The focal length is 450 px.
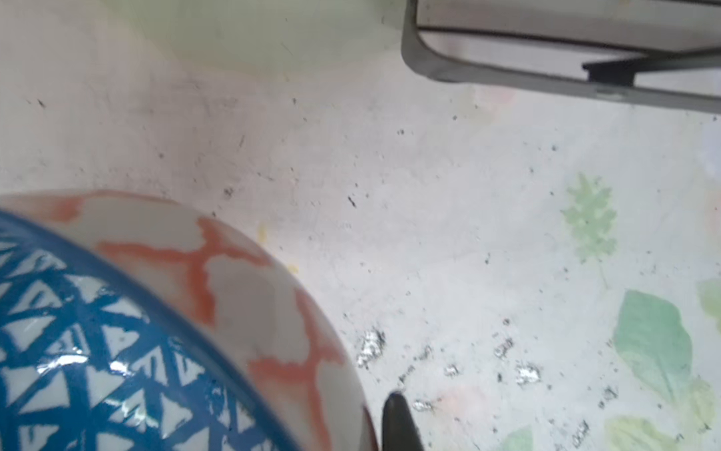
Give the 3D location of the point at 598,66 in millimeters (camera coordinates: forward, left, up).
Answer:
(170, -95, 60)

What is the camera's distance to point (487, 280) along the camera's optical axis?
0.193 meters

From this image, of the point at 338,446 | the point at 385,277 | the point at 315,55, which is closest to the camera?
the point at 338,446

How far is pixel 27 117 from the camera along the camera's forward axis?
179 mm

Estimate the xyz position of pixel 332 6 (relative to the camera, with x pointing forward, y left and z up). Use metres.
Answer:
(0.167, 0.011, 0.080)

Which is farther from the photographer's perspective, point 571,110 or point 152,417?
point 571,110

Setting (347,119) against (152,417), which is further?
(347,119)

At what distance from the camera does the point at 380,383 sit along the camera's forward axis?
0.205 metres

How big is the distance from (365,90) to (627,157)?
0.110 metres

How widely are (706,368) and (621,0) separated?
0.501ft

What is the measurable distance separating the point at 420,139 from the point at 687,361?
14.9cm

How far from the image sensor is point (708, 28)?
0.165m

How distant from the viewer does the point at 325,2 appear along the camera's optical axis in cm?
16.6

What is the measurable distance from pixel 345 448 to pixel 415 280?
0.123 meters

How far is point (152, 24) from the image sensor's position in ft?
0.556

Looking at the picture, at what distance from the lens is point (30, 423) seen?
0.120 metres

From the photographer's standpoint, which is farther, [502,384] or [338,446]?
[502,384]

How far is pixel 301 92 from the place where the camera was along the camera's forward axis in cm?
17.5

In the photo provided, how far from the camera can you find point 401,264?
192 millimetres

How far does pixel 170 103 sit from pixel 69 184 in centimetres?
5.3

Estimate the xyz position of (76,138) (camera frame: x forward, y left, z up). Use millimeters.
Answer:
(181, 115, 34)

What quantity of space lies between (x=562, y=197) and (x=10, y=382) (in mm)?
188

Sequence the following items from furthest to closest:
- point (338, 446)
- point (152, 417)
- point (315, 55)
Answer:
point (315, 55) → point (152, 417) → point (338, 446)
